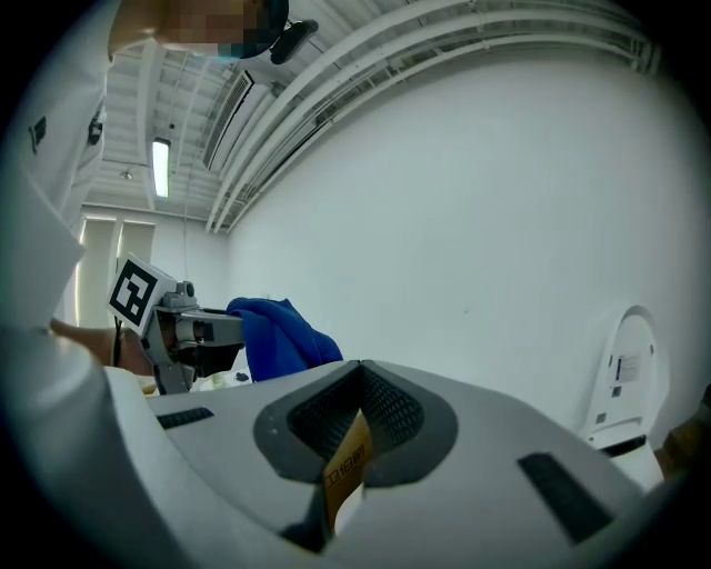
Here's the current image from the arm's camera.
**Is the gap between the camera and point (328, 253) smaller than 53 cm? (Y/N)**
N

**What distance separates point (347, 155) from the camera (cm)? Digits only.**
108.0

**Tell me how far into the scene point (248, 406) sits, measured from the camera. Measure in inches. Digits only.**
2.0

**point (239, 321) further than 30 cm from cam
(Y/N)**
N

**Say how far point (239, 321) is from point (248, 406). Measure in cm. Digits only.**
13.3

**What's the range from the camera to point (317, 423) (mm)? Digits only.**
64

